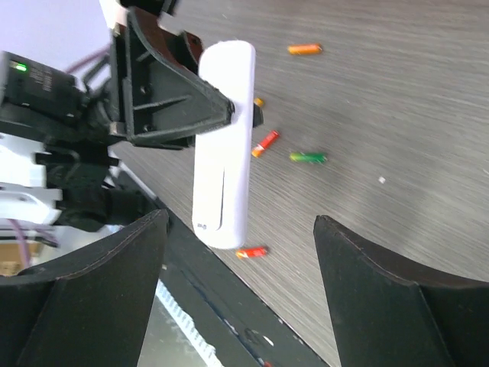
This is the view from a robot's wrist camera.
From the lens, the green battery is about 347 millimeters away.
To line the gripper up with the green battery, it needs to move 60 millimeters to the right.
